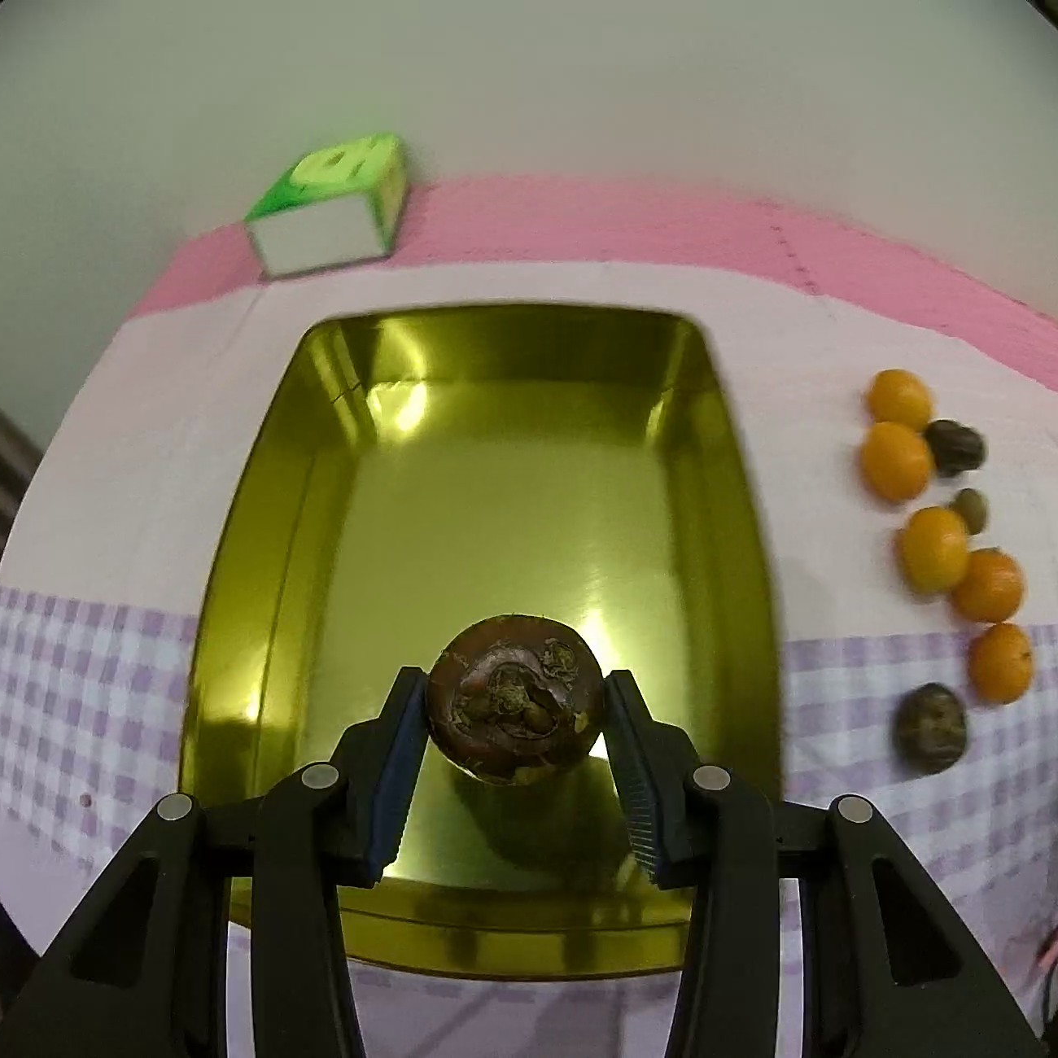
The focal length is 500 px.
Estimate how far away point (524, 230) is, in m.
0.307
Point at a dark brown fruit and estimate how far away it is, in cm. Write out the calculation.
Location: (513, 696)
Edges: (514, 615), (514, 784)
Apparent size = 784 − 615 = 169 px
Actual size ≈ 3.8 cm
Depth = focal length × actual size / apparent size = 500 × 3.8 / 169 = 11.2 cm
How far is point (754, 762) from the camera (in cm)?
13.2
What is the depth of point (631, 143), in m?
0.307
